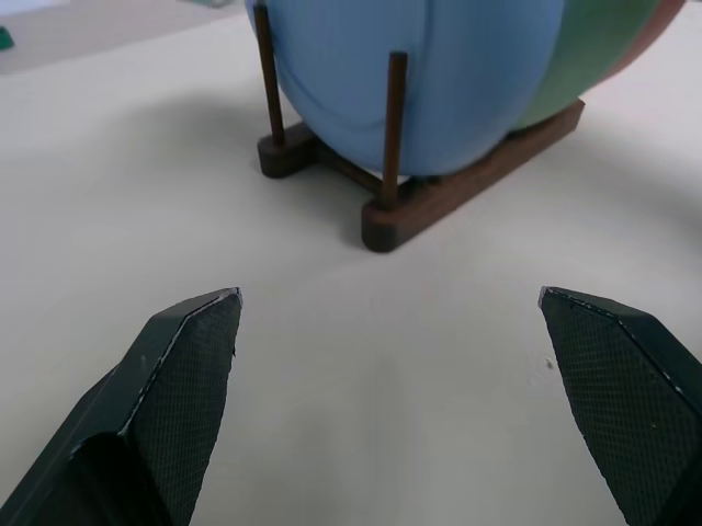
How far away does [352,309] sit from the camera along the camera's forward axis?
0.201 meters

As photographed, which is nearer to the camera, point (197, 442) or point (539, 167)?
point (197, 442)

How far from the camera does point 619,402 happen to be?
7.4 centimetres

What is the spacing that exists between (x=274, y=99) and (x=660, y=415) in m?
0.235

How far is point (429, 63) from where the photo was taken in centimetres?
16.3

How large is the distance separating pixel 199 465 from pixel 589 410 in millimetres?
72

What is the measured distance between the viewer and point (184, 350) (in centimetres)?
7.2

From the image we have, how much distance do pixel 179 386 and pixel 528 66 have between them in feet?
0.490

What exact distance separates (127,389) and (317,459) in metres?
0.098

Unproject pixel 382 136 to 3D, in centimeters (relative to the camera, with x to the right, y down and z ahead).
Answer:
(1.4, -6.0, 20.3)

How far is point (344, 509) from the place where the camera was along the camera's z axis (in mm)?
135

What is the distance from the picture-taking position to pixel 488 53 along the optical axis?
0.151 meters

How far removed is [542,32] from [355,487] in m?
0.161

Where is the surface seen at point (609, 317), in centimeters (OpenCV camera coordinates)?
(4.6, 0.9, 7.8)

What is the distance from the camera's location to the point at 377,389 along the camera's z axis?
0.169m

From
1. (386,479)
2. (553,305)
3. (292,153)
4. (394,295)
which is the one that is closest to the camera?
(553,305)

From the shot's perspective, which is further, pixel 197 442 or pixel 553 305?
pixel 553 305

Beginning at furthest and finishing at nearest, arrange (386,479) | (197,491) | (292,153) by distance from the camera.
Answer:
(292,153) → (386,479) → (197,491)

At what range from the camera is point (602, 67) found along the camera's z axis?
0.691 feet

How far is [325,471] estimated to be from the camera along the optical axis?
0.143m

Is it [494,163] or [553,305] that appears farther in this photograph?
[494,163]

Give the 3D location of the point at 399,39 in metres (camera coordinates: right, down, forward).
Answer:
(0.018, -0.086, 0.166)

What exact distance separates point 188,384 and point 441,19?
143 millimetres
